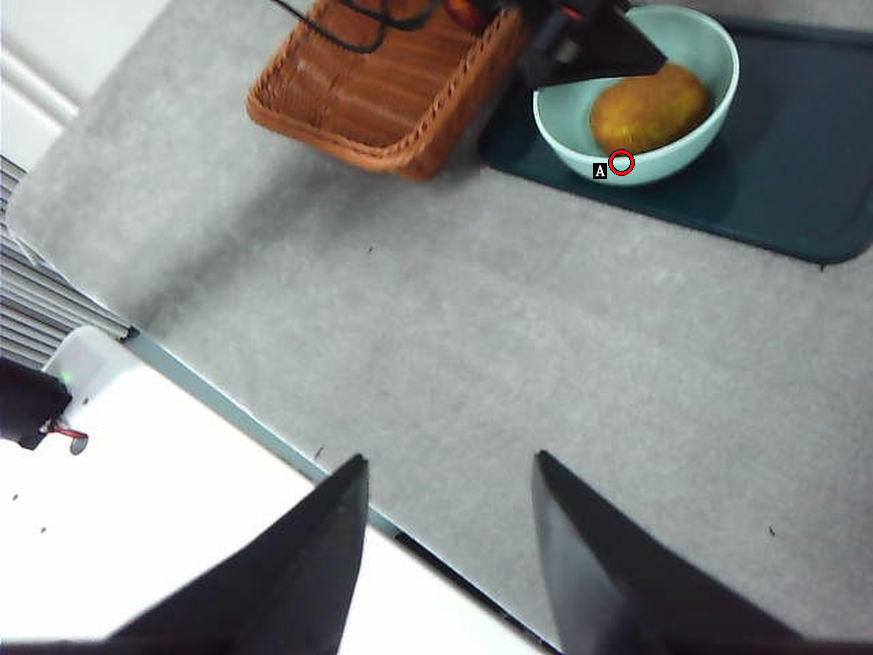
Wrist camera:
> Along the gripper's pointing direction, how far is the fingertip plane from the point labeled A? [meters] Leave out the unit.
0.268
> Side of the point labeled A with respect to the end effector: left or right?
right
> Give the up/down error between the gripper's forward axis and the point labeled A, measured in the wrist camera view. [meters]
up 0.031
